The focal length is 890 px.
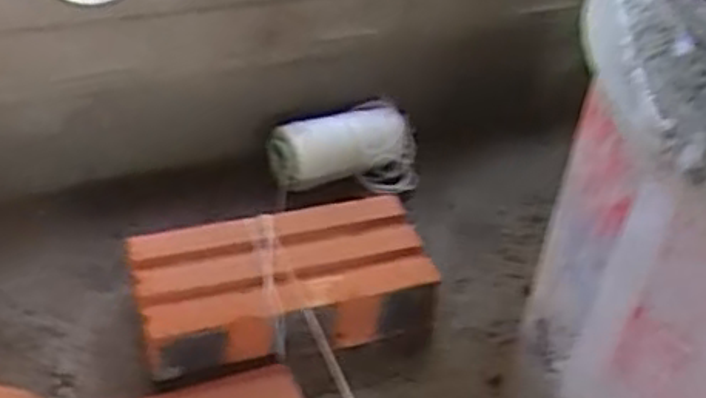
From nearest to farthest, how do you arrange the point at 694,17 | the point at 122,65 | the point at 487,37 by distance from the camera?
the point at 694,17
the point at 122,65
the point at 487,37

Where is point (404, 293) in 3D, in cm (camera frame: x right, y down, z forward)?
(3.6, 6.7, 62.5)

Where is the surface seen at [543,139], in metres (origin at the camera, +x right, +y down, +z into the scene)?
(0.180, -0.056, 0.836)

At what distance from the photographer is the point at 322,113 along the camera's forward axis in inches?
29.30

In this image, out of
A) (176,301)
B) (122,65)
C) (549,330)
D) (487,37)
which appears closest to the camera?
(549,330)

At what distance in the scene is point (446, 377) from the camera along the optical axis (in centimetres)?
62.6

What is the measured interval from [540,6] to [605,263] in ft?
1.337

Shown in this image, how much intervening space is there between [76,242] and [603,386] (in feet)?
1.389

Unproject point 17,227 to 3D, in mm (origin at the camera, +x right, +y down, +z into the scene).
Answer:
(-258, 22, 692)

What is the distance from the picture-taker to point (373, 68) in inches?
30.40

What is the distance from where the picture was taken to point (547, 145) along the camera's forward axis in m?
0.840

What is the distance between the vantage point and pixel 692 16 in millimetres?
337

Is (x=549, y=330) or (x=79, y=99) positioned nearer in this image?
(x=549, y=330)

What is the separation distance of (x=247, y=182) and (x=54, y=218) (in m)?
0.162

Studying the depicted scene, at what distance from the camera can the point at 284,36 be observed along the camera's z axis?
2.373 ft

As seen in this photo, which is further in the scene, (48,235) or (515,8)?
(515,8)

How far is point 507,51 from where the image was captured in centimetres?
76.5

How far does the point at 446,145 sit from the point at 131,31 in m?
0.330

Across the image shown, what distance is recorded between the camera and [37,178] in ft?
2.299

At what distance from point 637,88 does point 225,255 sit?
35.3 cm

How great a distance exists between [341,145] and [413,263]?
149mm

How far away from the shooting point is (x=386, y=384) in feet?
2.001

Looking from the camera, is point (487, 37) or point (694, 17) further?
point (487, 37)
